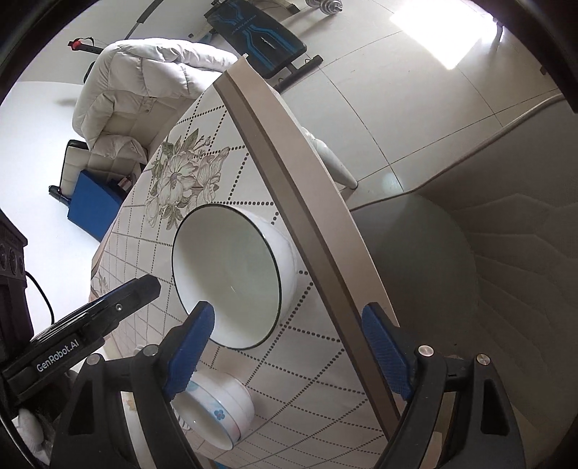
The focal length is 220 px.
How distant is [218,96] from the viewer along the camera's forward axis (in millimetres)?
212

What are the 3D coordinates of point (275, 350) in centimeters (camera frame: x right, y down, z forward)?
(-1.2, 11.0, 21.5)

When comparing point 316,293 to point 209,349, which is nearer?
point 316,293

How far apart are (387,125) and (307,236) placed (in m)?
0.84

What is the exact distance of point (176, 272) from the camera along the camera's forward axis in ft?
0.60

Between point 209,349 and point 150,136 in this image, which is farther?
point 150,136

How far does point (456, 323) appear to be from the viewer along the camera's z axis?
1.165 ft

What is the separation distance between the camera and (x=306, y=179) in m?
0.18

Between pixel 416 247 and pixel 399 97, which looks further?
pixel 399 97

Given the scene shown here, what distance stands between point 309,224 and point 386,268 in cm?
31.0

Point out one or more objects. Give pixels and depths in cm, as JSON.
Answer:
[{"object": "white sofa", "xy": [145, 90], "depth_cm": 50.4}, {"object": "grey padded chair", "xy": [470, 274], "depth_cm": 33.5}]

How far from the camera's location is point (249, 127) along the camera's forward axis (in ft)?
0.65

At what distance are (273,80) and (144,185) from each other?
100.3 cm

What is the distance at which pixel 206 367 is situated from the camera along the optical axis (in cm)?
28.3

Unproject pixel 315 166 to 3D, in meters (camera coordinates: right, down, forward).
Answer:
(0.023, -0.064, 0.172)

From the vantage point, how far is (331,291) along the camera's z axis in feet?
0.59

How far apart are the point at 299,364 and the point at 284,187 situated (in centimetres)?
17.2

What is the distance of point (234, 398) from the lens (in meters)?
0.21
